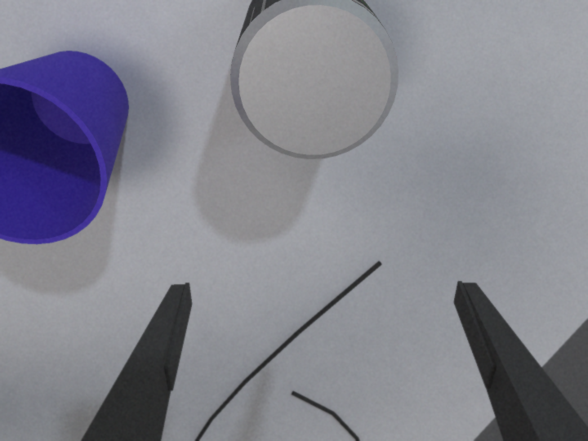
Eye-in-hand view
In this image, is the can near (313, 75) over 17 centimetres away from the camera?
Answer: Yep
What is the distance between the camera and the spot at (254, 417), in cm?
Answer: About 51.2 centimetres from the camera.
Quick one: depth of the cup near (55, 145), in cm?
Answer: About 35.8 centimetres.
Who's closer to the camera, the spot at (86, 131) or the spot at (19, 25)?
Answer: The spot at (86, 131) is closer.
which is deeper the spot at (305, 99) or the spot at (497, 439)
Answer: Probably the spot at (497, 439).
